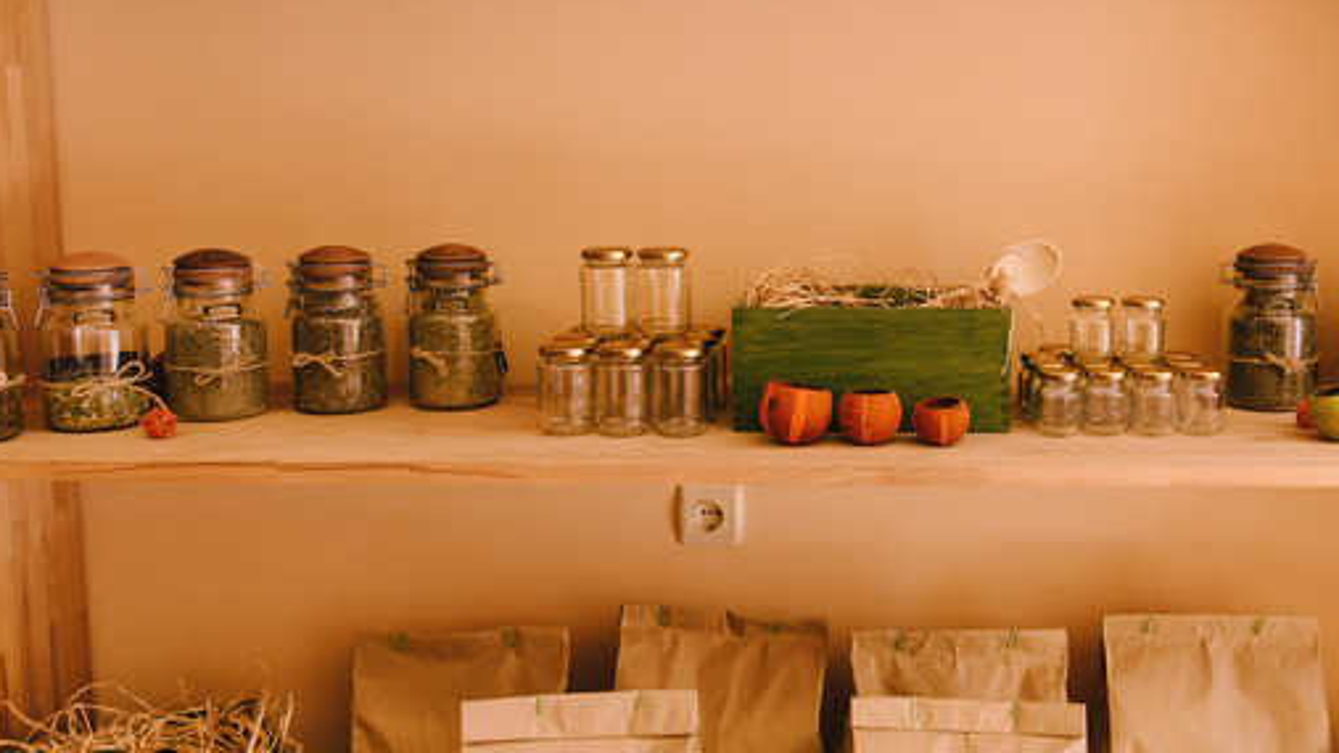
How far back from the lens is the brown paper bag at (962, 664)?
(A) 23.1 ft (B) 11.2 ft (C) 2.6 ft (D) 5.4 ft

(D)

